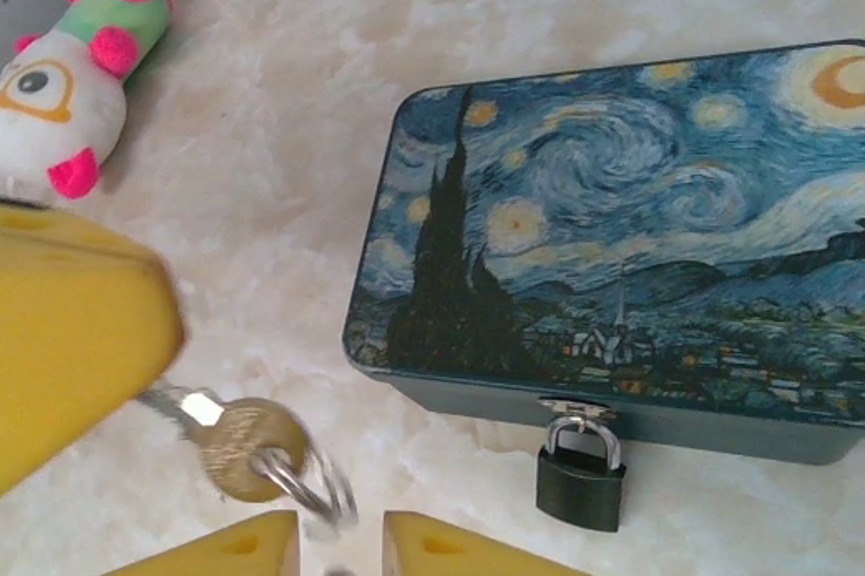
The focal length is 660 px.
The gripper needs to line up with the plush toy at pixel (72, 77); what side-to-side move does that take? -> Left 18.4 cm.
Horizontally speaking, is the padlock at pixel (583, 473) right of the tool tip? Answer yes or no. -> Yes.
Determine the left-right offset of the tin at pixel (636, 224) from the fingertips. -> Right 10.1 cm.
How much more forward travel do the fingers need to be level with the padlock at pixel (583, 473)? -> 11.8 cm.
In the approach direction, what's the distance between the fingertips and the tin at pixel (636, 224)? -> 13.9 cm.
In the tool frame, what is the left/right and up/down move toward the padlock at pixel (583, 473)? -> Right 9.1 cm, then down 9.0 cm.
